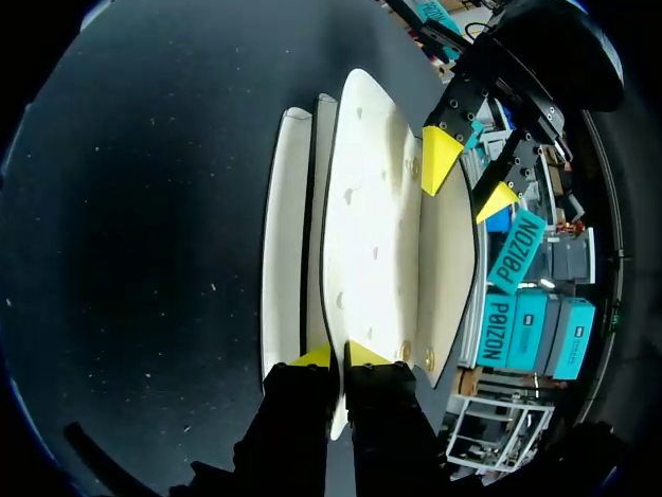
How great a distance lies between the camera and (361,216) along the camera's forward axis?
0.11 m

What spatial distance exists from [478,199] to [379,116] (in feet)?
0.27

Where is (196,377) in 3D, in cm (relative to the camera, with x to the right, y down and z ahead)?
(-7.3, 6.8, 9.0)

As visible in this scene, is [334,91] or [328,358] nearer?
[328,358]

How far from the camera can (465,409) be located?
1941mm

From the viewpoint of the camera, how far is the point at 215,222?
0.346 ft

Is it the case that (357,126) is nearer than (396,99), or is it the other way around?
(357,126)

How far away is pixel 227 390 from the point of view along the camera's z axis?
101 millimetres

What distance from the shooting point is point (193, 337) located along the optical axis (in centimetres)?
9.3

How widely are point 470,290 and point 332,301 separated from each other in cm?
8.5

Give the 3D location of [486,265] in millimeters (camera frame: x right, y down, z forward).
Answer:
(658, 66, 784)

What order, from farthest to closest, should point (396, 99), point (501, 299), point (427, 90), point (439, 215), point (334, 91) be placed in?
point (501, 299) → point (427, 90) → point (396, 99) → point (334, 91) → point (439, 215)

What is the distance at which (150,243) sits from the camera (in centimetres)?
8.1

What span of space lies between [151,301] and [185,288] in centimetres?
2.0

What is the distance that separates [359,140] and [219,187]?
3.02 inches

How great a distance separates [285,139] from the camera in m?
0.13

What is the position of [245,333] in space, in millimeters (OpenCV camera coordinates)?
(-49, 47, 114)

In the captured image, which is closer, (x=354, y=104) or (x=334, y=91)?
(x=354, y=104)

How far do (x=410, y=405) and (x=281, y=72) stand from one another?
21.0 centimetres

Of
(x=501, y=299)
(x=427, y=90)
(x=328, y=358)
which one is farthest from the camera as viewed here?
(x=501, y=299)

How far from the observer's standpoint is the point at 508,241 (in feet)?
2.32

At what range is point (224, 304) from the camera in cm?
10.7

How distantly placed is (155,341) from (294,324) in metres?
0.08
